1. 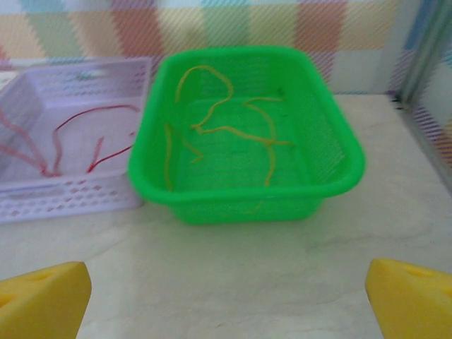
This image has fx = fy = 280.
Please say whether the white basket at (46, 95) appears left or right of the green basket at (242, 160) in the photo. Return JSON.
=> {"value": "left"}
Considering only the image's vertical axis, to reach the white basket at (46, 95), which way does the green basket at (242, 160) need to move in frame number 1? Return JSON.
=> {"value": "up"}
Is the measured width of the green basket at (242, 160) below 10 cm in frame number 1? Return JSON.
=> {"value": false}
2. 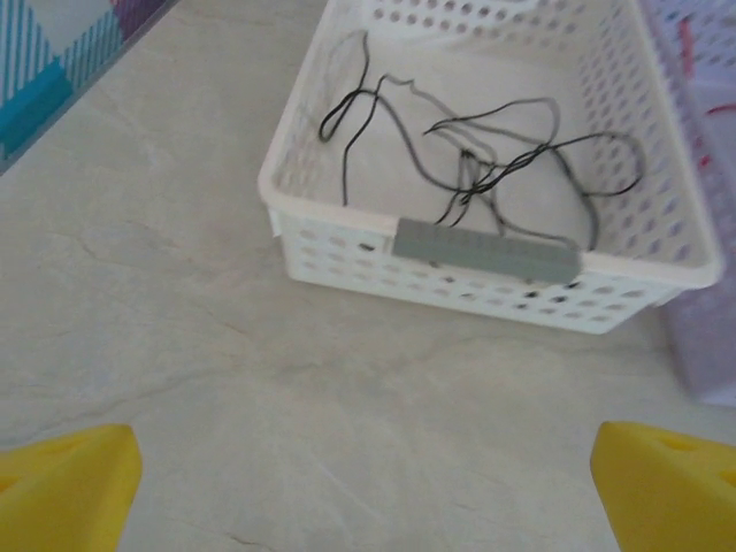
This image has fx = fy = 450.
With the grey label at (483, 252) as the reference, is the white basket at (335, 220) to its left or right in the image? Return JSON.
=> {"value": "left"}
